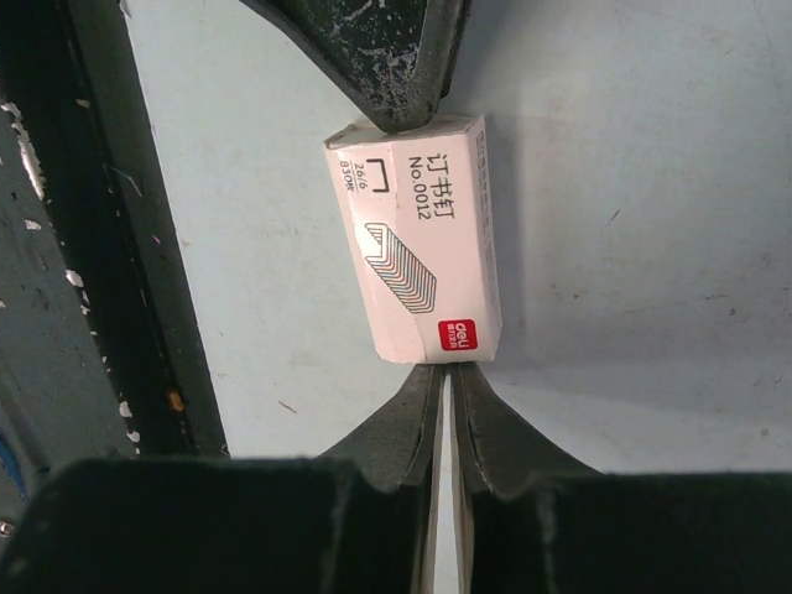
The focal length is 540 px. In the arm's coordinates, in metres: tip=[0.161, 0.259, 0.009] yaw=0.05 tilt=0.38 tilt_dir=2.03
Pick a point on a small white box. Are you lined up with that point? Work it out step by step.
Small white box: pixel (412, 178)
Spot straight below the gripper: (446, 356)
Offset right in the picture ≈ -0.004 m
Offset up in the picture ≈ 0.057 m
Picture right, in the arm's axes = (cos(yaw), sin(yaw)) = (cos(0.05), sin(0.05)) = (0.999, 0.050)
Picture up, in the arm's axes = (-sin(yaw), cos(yaw)) = (-0.050, 0.999)
Move = offset right × picture right + offset up × picture up = -0.004 × (0.999, 0.050) + 0.057 × (-0.050, 0.999) = (-0.007, 0.057) m
Goal = tip + move = (0.161, 0.259) + (-0.007, 0.057) = (0.154, 0.316) m
Length of the move = √((-0.007)² + 0.057²) = 0.057 m
Lined up (within 0.02 m)? 0.057 ≥ 0.02, so no
